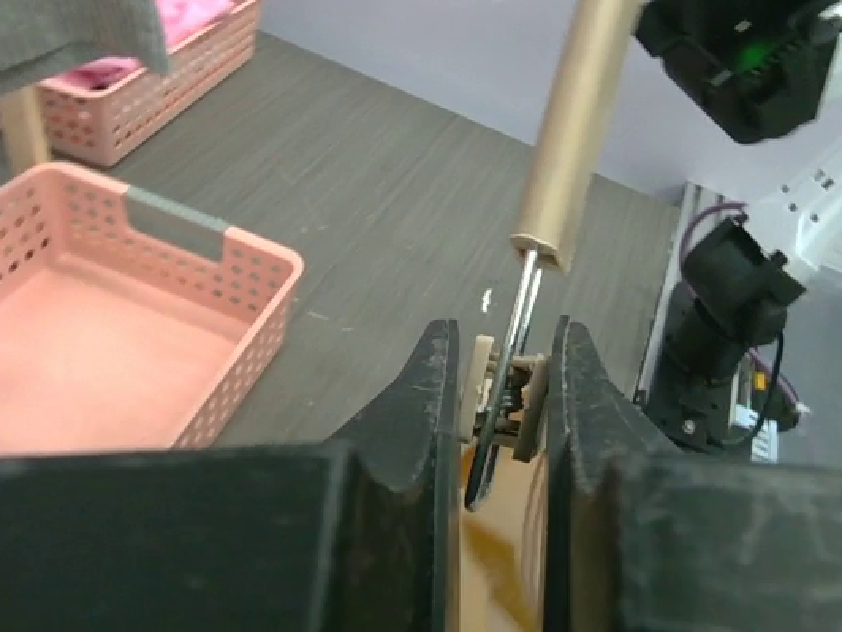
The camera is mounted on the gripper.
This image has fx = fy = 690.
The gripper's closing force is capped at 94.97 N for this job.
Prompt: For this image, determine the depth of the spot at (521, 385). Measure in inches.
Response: 5.2

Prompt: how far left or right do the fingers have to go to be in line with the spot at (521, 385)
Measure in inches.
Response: right: 0.2

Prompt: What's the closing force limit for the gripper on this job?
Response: 94.97 N

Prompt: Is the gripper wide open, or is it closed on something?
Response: It's closed on a small object held between its fingers.

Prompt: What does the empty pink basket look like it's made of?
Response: It looks like it's made of plastic.

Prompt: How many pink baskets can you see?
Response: There are two pink baskets.

